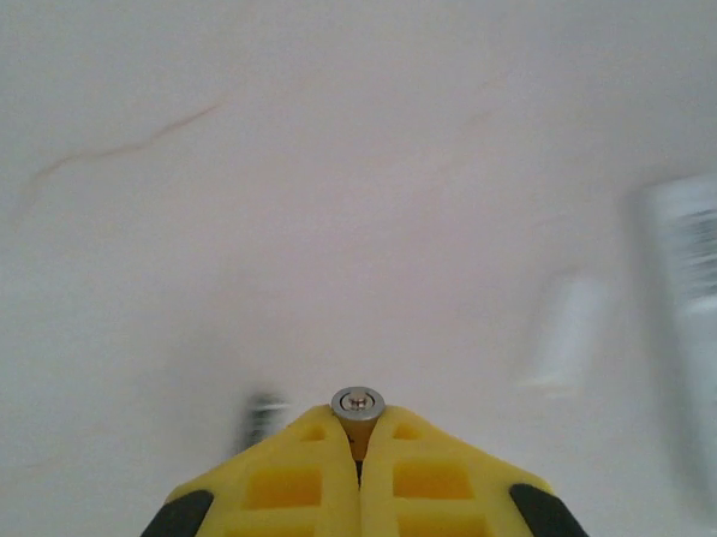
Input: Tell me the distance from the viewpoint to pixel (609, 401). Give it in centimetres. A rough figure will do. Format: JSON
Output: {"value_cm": 24}
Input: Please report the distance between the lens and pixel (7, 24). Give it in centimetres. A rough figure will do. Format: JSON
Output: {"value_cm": 18}
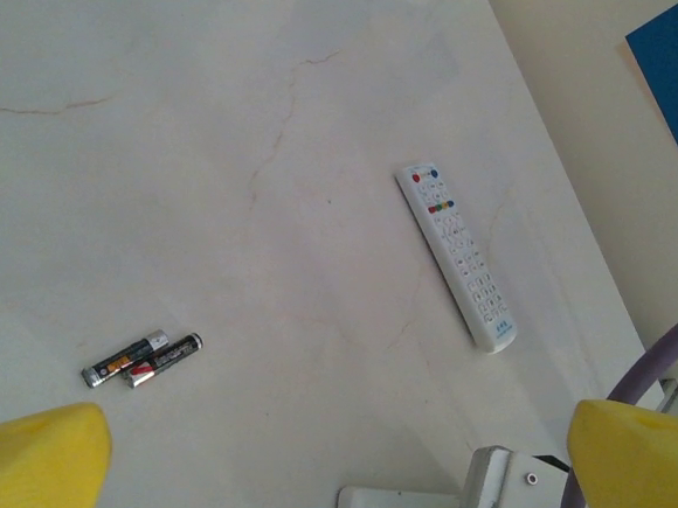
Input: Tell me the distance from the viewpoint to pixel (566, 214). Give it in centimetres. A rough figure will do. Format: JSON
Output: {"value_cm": 63}
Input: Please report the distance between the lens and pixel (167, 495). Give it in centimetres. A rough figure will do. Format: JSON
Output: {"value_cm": 22}
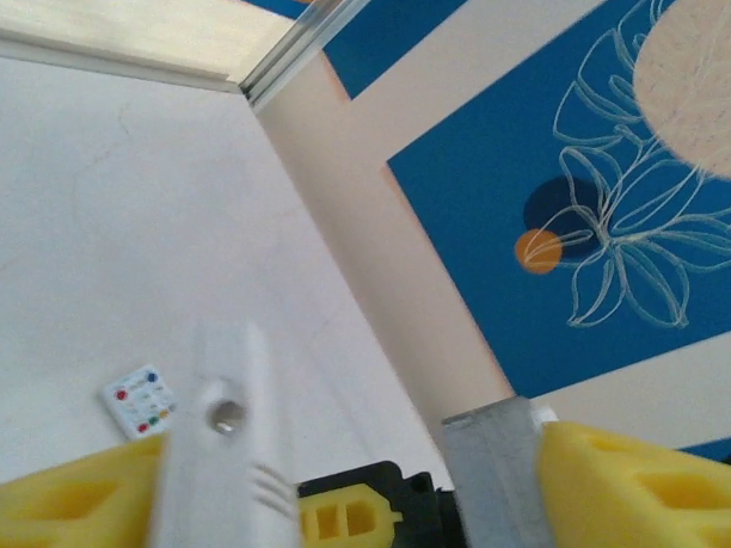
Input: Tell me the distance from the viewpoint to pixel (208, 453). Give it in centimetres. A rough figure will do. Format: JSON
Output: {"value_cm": 7}
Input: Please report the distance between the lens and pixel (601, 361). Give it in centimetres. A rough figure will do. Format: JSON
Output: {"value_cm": 63}
